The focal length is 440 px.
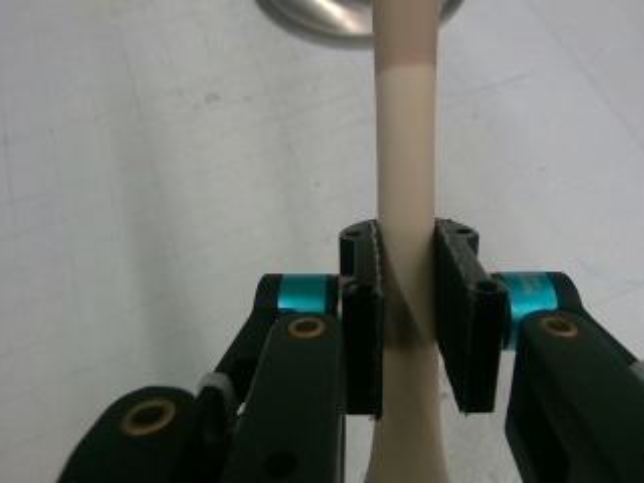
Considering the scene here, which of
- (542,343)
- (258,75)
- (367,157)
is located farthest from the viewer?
(258,75)

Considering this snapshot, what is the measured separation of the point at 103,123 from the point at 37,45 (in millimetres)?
80

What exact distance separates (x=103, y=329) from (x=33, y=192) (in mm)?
89

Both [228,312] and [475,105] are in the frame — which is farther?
[475,105]

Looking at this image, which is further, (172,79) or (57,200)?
(172,79)

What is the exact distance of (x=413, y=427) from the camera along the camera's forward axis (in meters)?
0.093

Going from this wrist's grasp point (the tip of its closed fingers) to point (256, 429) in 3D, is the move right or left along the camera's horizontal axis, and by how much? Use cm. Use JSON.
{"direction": "left", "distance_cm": 2.6}

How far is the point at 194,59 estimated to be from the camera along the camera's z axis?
26.6 centimetres

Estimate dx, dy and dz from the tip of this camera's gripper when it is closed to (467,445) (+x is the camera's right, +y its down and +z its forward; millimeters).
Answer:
(40, 76, 60)

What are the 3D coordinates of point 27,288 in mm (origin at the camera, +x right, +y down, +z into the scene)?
(-138, 22, 218)

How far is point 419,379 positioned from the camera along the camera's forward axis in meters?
0.093

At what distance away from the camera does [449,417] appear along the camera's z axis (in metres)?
0.177

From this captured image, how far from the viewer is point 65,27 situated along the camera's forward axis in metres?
0.286

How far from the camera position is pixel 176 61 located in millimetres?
266

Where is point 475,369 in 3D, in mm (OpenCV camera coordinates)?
(27, 22, 73)

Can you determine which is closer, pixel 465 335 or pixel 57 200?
pixel 465 335

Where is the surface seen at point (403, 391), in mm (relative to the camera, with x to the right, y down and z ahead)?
(18, 33, 94)

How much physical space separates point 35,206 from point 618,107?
319 millimetres

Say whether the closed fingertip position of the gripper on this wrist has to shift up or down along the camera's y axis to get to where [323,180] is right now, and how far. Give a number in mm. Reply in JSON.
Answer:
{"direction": "up", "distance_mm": 38}

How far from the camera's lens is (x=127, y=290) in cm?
21.4

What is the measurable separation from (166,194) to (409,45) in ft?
0.580

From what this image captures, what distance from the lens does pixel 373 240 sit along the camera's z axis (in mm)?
93

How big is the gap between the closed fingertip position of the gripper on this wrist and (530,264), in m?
0.119

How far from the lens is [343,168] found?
0.750ft

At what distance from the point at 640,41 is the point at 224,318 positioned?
29.2 cm

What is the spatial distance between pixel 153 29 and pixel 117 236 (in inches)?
5.53

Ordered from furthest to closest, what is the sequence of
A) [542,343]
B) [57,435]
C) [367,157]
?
[367,157] → [57,435] → [542,343]
